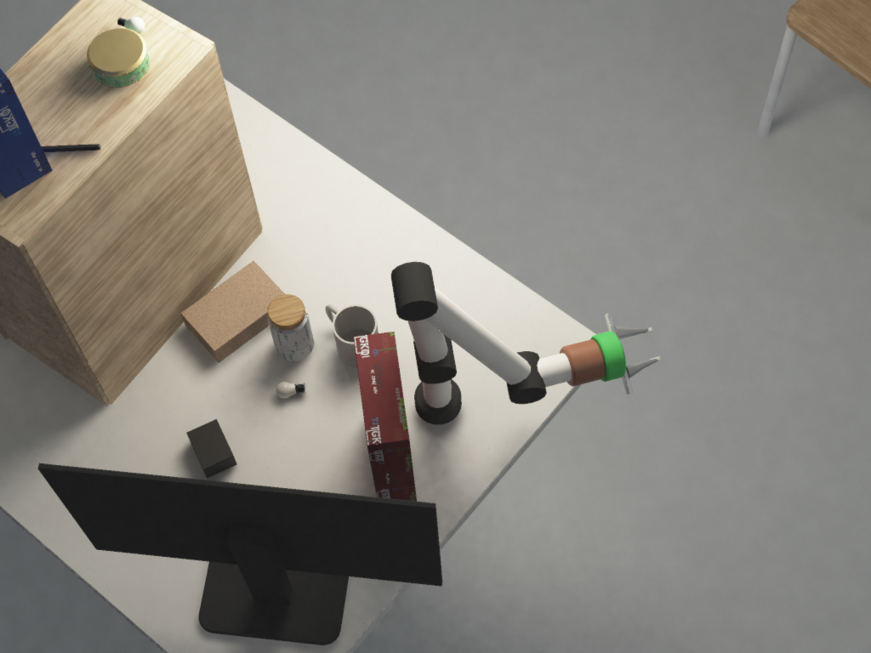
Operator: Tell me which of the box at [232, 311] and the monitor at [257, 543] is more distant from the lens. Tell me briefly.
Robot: It would be the box.
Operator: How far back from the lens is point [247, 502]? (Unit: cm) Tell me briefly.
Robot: Roughly 192 centimeters.
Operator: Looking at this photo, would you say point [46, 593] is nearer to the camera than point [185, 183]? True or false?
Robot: false
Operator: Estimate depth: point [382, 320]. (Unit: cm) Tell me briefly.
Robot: 247 centimeters from the camera.
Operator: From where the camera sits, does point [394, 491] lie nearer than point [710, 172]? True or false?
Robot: true
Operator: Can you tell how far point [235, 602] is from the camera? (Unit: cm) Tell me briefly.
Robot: Depth: 224 centimeters.
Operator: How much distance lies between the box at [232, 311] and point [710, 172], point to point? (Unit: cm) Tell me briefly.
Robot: ~166 centimeters
